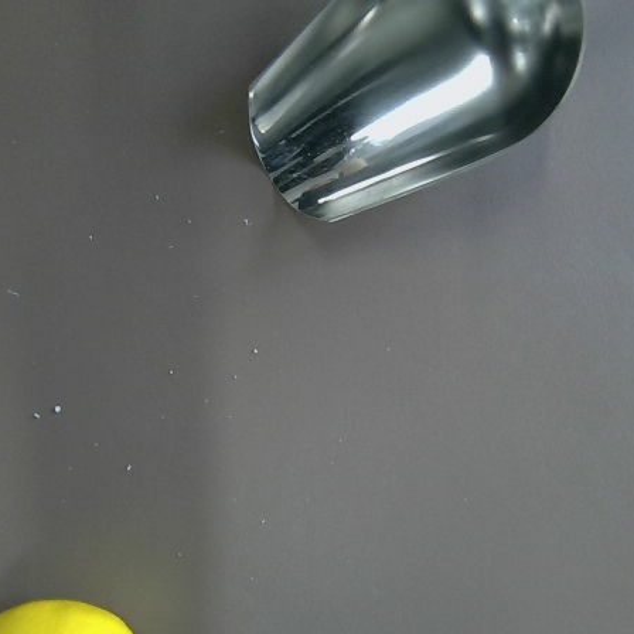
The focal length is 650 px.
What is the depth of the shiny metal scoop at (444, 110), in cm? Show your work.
Real size ≈ 13.3 cm
Opposite edges: (249, 110), (552, 110)
Apparent size = 552 − 249 = 303 px
Depth = focal length × real size / apparent size = 650 × 13.3 / 303 = 28.5 cm
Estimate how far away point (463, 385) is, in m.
0.328
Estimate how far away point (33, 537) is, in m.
0.336
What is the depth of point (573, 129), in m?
0.313
